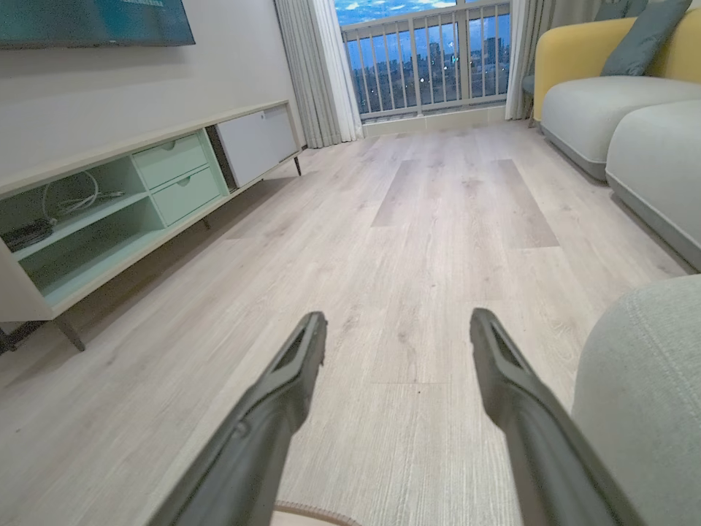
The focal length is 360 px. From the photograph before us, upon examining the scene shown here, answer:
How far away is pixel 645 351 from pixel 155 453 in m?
0.91

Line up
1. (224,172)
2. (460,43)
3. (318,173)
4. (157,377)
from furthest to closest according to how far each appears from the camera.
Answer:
1. (460,43)
2. (318,173)
3. (224,172)
4. (157,377)

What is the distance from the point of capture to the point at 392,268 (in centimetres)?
128.1

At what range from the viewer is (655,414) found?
287mm

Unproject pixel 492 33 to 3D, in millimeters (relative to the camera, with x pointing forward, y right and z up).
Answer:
(3277, 1348, 2189)

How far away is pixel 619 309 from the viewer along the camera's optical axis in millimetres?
397

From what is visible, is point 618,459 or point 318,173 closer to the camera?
point 618,459

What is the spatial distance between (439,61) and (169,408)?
12.220 feet

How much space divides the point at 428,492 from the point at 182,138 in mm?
1628

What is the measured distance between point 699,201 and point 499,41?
3223 millimetres

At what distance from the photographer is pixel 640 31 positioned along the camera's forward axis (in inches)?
74.27

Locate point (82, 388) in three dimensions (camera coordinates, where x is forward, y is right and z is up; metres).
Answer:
(1.071, -0.732, -0.344)

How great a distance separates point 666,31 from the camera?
170.8 cm

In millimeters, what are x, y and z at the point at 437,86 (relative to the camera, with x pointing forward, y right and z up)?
(3599, 892, 1798)

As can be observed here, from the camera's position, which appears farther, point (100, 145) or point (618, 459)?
point (100, 145)

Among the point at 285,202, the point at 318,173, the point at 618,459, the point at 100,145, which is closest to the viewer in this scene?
the point at 618,459

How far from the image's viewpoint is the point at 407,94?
3685 millimetres

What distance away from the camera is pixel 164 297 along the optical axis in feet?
4.79

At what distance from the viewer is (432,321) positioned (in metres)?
0.97

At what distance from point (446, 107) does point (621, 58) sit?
183.2 centimetres

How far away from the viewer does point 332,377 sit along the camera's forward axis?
2.886 ft

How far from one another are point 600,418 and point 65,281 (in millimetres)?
1502

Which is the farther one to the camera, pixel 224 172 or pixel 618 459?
pixel 224 172
